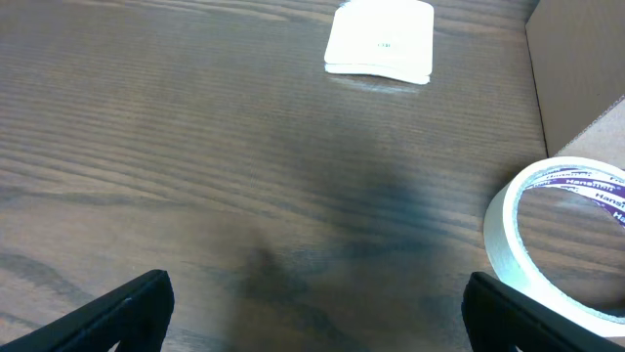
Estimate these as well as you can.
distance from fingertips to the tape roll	7 inches.
